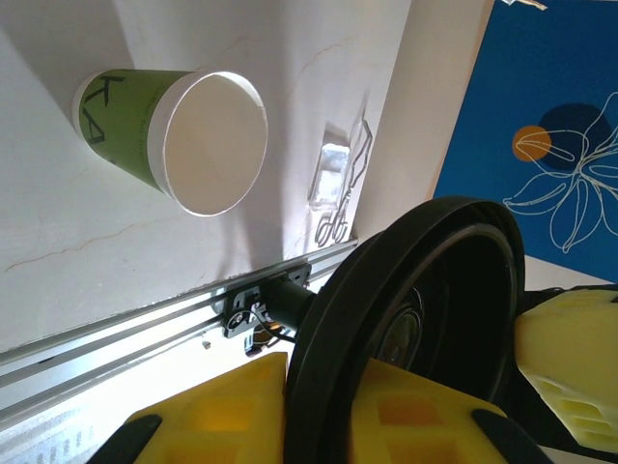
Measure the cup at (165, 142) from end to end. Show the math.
True span ≈ 11.9 cm
Edge pixels: (85, 141), (266, 145)
Span in pixels = sqrt((266 - 85)^2 + (145 - 141)^2) = 181 px
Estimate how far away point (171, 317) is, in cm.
40.4
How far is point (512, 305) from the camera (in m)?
0.118
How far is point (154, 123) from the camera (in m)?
0.199
